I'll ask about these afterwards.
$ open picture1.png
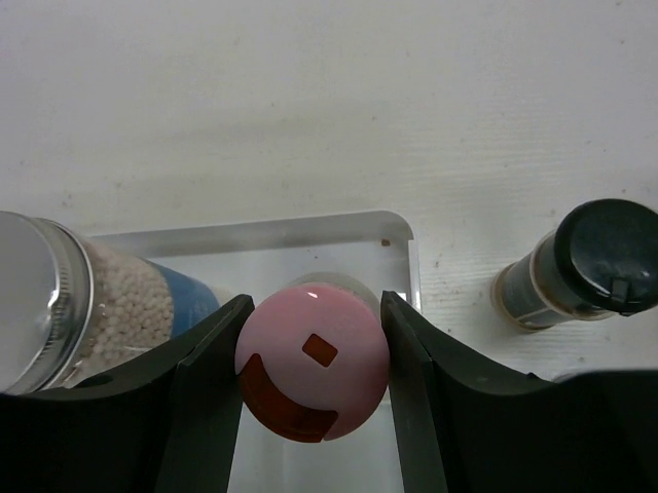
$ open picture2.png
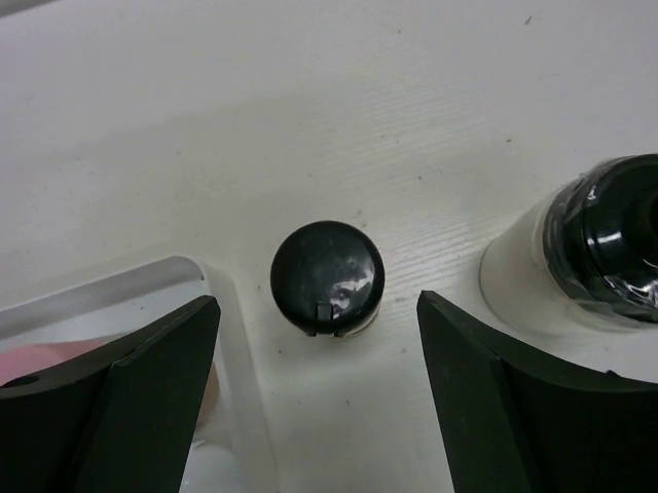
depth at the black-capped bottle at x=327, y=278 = 5.6 inches
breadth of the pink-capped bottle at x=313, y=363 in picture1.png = 1.7 inches
